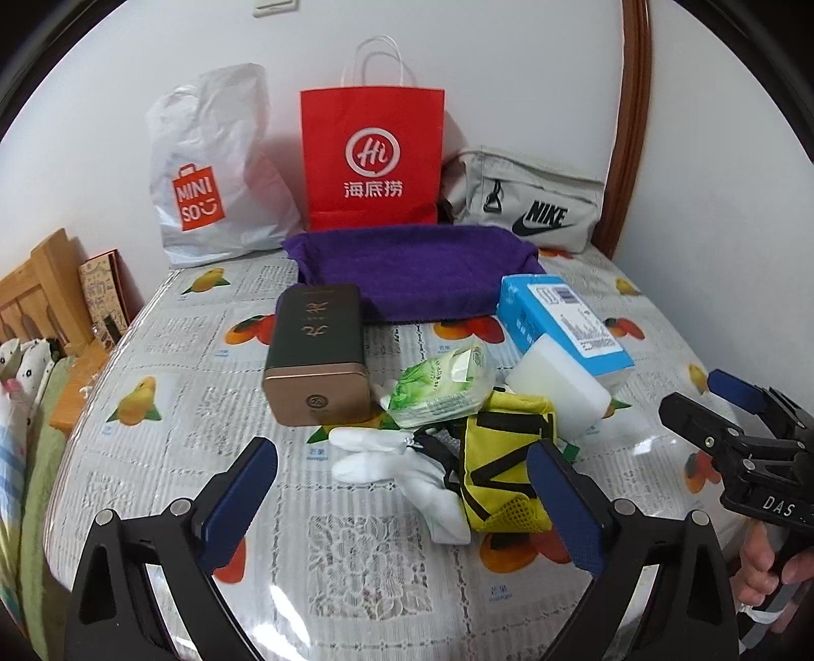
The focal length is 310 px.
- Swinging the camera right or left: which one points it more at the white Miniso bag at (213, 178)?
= left
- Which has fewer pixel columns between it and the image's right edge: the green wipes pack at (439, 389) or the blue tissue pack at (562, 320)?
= the blue tissue pack
